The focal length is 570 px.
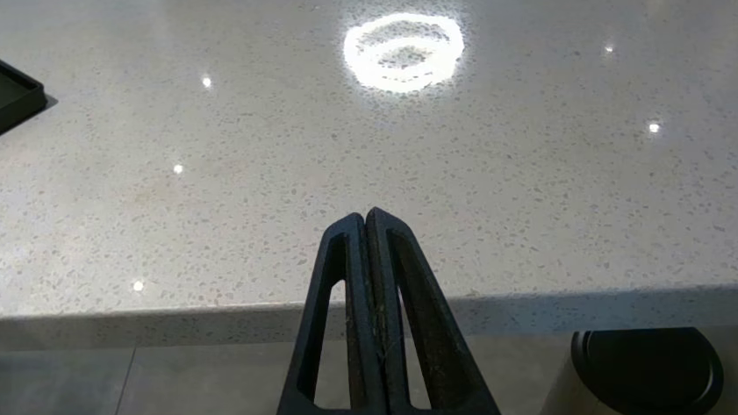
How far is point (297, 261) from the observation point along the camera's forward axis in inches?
12.66

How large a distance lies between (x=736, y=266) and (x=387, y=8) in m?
0.362

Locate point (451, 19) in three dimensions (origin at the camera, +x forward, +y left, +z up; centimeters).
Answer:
(51.4, -7.1, 16.3)

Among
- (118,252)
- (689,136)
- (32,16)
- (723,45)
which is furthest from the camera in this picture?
(32,16)

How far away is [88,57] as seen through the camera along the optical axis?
1.720 ft

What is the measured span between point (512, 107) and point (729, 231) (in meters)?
0.158

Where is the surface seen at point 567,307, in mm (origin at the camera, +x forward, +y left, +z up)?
(304, -105, -54)

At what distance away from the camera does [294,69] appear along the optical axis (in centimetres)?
47.6

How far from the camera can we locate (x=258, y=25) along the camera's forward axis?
0.539 meters

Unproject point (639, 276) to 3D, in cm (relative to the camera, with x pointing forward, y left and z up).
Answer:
(30.3, -14.0, -3.7)

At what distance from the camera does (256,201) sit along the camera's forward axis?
36.2 centimetres

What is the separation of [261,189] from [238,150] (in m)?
0.049

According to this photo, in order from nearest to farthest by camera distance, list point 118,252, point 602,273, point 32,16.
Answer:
point 602,273, point 118,252, point 32,16

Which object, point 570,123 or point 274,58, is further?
point 274,58

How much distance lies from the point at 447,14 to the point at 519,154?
19.9cm

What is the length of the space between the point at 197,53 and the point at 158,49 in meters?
0.044

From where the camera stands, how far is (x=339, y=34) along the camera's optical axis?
1.678 ft

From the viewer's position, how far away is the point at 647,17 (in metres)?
0.491

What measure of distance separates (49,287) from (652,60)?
1.475 ft

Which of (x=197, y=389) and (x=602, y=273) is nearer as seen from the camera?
(x=602, y=273)

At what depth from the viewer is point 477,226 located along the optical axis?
33.5cm

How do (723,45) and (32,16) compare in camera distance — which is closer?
(723,45)

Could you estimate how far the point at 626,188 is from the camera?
13.79 inches
